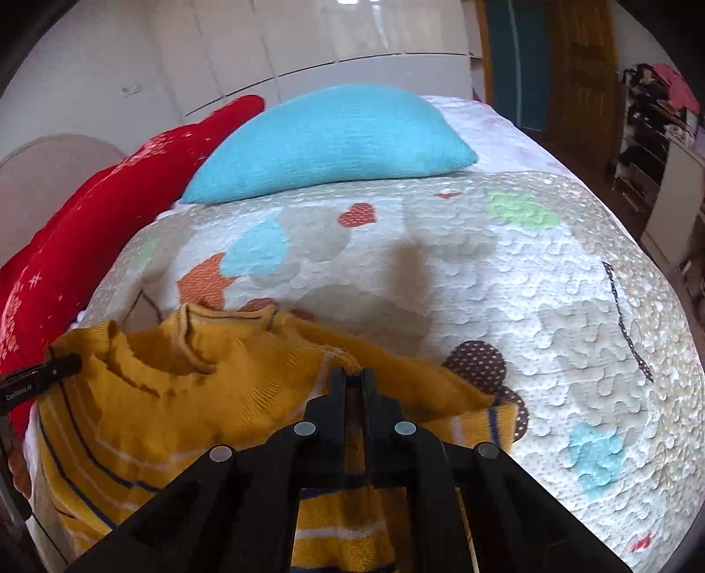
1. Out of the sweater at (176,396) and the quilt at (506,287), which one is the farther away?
the quilt
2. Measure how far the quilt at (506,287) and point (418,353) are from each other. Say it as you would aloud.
four inches
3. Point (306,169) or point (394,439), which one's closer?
point (394,439)
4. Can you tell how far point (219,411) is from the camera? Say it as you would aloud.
six inches
